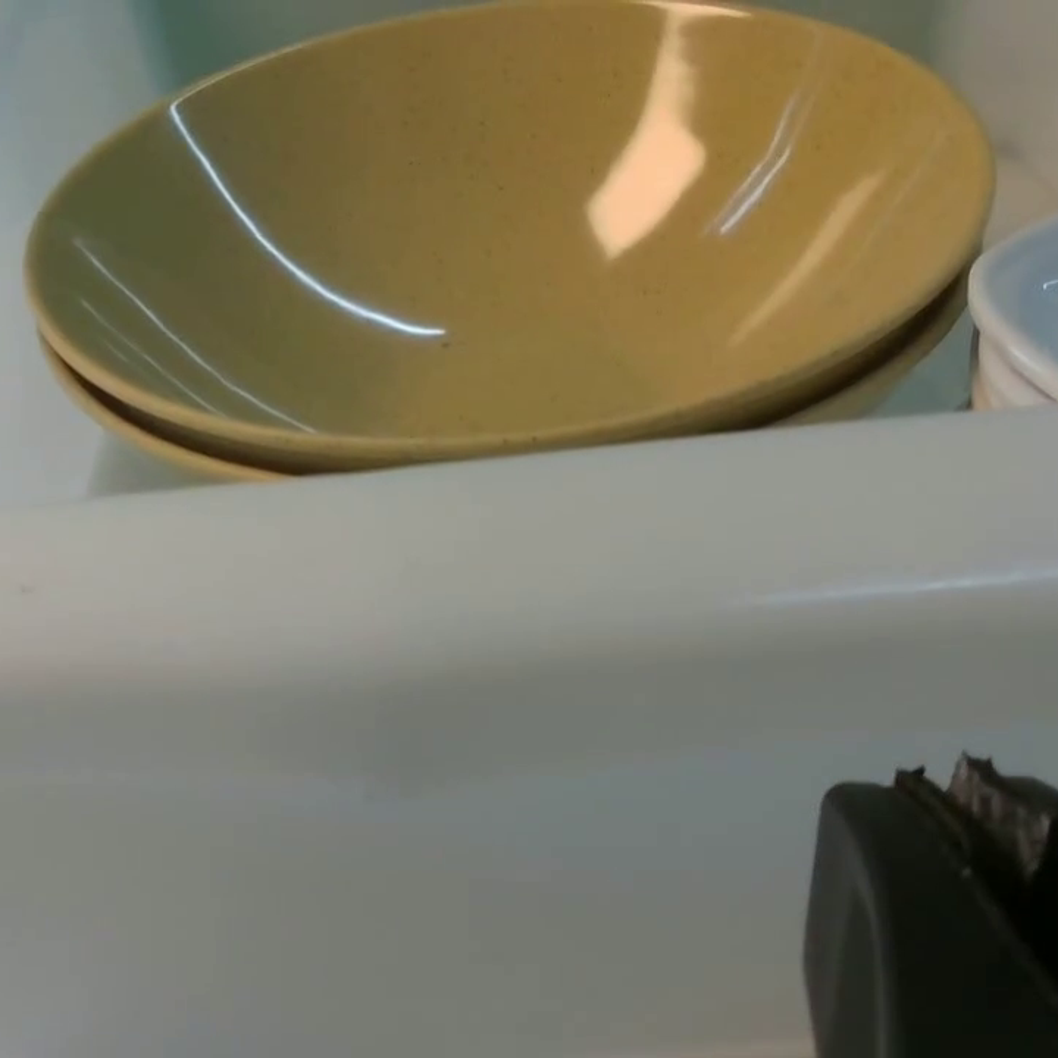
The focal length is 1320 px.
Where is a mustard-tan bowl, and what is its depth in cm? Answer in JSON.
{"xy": [516, 225], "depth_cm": 39.1}
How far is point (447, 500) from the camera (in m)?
0.133
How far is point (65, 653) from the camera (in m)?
0.125
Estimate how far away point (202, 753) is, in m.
0.128
